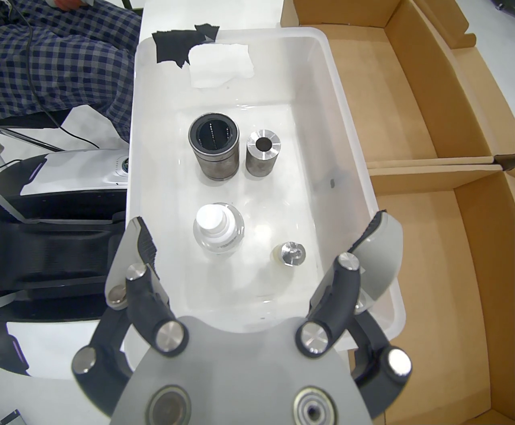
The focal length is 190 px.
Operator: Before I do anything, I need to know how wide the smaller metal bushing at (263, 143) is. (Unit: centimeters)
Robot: approximately 3.5 cm
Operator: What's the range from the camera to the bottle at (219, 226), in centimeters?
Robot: approximately 10.8 cm
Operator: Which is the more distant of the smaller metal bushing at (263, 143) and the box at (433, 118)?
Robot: the box
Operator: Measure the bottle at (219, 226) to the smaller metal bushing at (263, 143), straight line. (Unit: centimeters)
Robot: approximately 13.7 cm
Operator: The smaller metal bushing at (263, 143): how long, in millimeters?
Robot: approximately 57 mm
